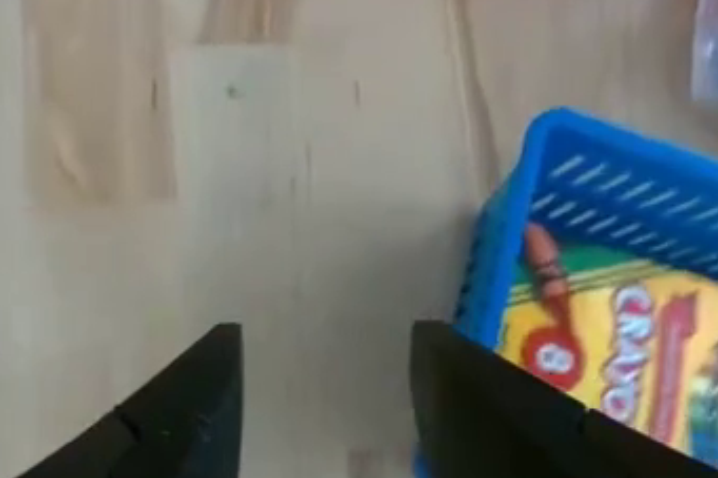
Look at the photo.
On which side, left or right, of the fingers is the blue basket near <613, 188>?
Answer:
right
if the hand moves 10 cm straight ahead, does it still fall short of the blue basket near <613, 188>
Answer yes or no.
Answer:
No.
